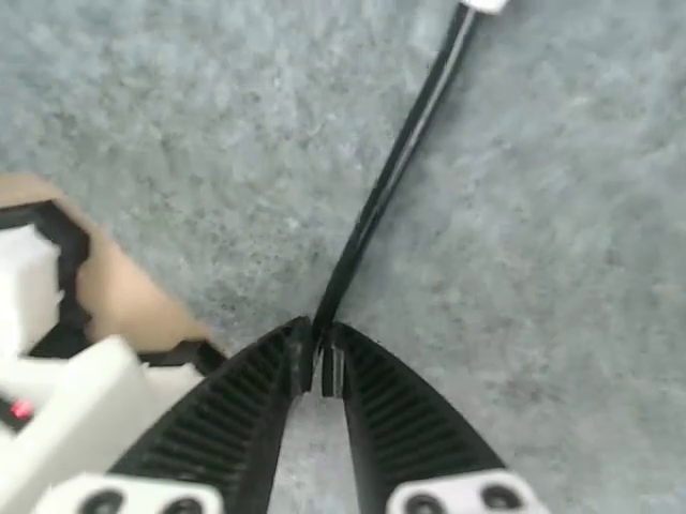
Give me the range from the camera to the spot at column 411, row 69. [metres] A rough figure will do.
0.11 metres.
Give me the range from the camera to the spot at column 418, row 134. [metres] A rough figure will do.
0.11 metres.
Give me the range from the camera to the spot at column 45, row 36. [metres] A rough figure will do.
0.11 metres.
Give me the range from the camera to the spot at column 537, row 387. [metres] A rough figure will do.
0.14 metres.
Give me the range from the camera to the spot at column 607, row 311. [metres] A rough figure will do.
0.12 metres.
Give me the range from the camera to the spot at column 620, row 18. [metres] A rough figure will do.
0.09 metres.
